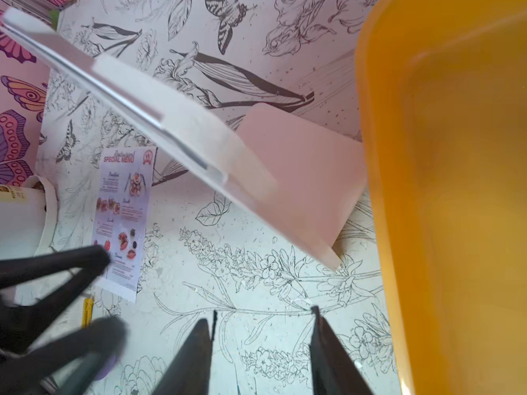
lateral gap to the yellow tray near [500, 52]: 6.9 inches right.
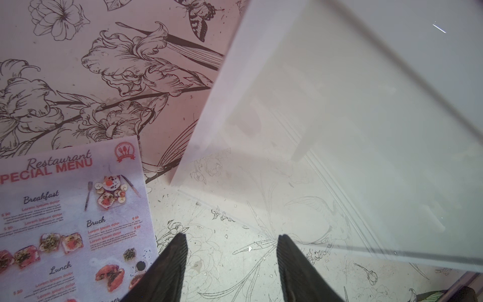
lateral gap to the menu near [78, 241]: 6.3 inches left.
